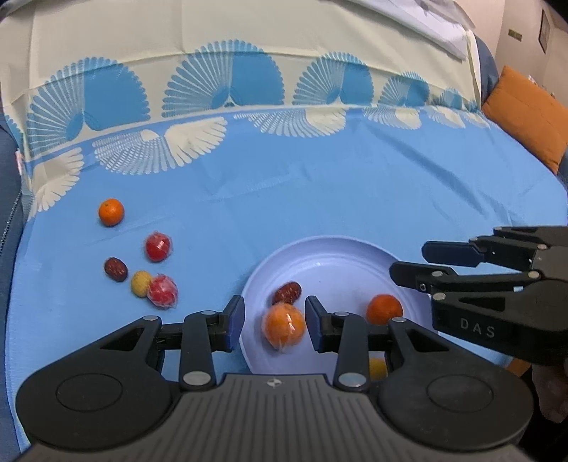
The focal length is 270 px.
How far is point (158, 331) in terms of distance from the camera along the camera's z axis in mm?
86

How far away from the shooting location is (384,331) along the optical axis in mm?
89

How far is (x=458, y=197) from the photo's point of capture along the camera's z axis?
1.361ft

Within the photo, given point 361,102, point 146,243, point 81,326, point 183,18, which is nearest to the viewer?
point 81,326

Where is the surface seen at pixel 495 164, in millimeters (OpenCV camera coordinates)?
(635, -212, 550)

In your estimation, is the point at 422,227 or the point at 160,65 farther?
the point at 160,65

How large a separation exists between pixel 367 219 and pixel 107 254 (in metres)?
0.35

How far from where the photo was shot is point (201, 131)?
47.4 centimetres

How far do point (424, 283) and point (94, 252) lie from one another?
1.175 ft

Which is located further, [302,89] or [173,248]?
[302,89]

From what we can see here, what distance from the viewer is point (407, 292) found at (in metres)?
0.27

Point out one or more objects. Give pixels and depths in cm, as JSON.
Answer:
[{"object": "fan-patterned cloth", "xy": [319, 184], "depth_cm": 40.1}, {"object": "plate", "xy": [355, 245], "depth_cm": 29.5}]

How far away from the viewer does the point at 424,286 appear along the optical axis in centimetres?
15.3

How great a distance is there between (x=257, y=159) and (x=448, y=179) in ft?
1.24

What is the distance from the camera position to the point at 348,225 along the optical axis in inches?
13.69

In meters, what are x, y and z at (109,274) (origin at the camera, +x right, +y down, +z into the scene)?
(-0.190, 0.042, 0.256)

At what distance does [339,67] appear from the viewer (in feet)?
1.87

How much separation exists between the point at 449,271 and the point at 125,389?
0.572 ft
